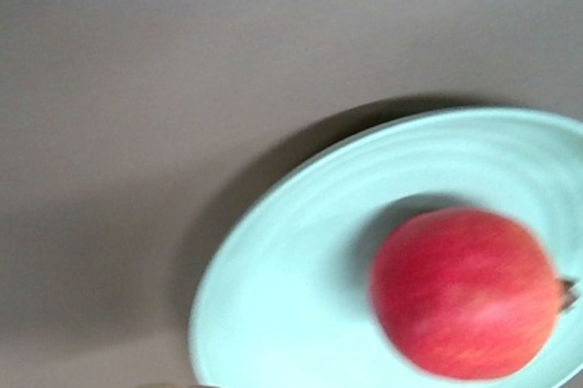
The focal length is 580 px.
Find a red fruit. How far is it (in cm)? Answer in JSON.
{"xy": [466, 286], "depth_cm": 22.5}
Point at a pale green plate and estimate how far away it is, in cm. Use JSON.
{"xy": [284, 328], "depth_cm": 30.6}
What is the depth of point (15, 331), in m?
0.30
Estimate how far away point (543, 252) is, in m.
0.23
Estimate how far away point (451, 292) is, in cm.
22.7
